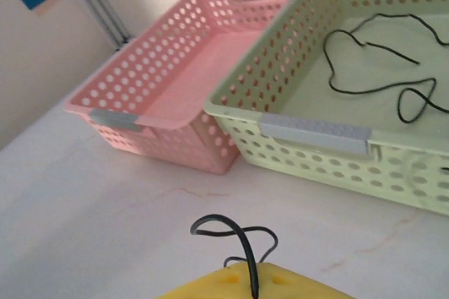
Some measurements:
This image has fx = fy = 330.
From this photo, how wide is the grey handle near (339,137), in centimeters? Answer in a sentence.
The true width of the grey handle near (339,137) is 1.7 centimetres.
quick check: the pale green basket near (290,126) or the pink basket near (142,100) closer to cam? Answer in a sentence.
Measured from the camera, the closer of the pale green basket near (290,126) and the pink basket near (142,100) is the pale green basket.
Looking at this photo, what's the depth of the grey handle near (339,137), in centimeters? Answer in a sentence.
The grey handle near (339,137) sits 20.1 centimetres from the camera.
